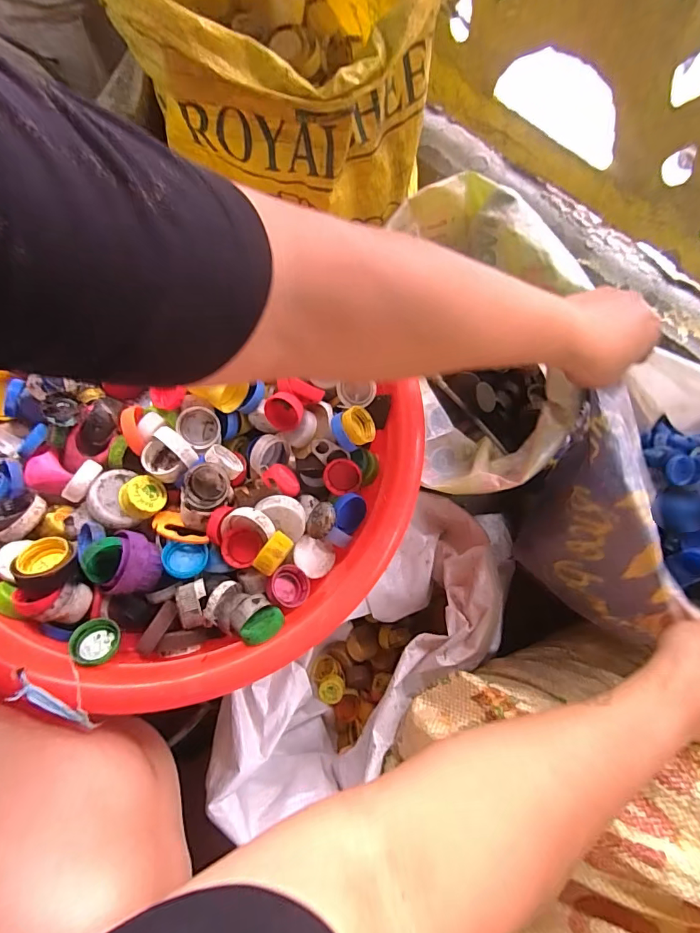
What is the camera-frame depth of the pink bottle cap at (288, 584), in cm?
33.1
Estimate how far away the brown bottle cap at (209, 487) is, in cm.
33.7
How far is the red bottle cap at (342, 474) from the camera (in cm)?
35.8
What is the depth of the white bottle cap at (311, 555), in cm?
35.0
